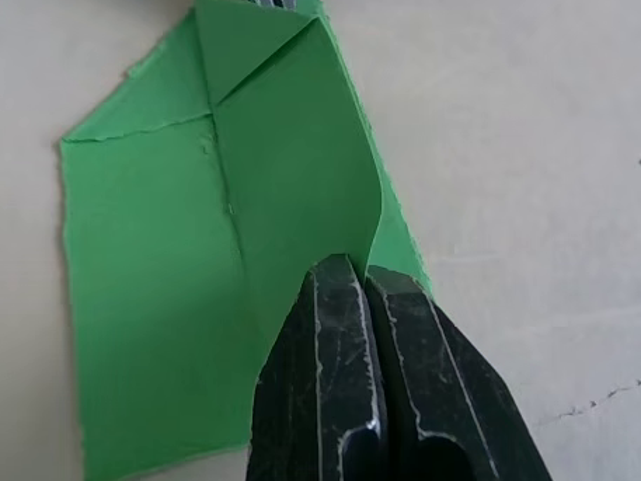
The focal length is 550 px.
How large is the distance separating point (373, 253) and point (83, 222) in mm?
67

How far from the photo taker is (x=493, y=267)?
4.55 inches

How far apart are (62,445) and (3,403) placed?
0.01m

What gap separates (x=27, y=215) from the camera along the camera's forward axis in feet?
0.41

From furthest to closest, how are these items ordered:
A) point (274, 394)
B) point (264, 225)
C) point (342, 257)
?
1. point (264, 225)
2. point (342, 257)
3. point (274, 394)

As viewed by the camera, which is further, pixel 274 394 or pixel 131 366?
pixel 131 366

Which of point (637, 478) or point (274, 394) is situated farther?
point (637, 478)

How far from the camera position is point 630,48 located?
5.60 inches

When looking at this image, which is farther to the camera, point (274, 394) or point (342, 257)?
point (342, 257)

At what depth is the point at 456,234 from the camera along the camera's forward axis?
11.8 cm

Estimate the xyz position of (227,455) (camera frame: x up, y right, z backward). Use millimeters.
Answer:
(-39, -17, -102)

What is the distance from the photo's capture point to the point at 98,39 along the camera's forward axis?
0.14 meters

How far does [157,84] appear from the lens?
0.14m

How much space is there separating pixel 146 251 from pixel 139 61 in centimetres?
5.4

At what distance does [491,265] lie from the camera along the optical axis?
116 millimetres

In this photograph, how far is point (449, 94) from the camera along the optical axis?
13.4 centimetres

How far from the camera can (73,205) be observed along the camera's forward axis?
126mm

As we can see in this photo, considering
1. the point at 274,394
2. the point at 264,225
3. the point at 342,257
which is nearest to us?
the point at 274,394

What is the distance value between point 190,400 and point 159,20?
0.331ft

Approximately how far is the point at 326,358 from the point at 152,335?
0.196 ft

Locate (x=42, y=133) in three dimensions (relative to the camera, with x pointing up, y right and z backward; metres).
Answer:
(0.026, -0.068, -0.132)

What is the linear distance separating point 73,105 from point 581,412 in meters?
0.13

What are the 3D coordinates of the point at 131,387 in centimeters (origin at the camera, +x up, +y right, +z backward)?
(-2.9, -3.7, -10.8)
